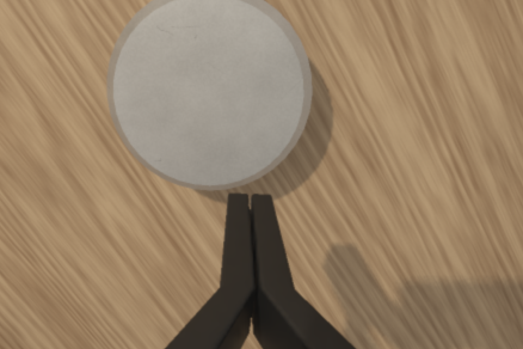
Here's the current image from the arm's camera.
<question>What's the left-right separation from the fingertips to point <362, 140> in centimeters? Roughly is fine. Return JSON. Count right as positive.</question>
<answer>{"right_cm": 6}</answer>
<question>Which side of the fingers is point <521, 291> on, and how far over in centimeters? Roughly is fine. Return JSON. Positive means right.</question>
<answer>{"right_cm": 16}</answer>
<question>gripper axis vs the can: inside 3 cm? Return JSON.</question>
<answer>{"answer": true}</answer>
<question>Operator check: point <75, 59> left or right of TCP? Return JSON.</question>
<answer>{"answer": "left"}</answer>
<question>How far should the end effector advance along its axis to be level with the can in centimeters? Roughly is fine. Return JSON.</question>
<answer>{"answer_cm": 7}</answer>
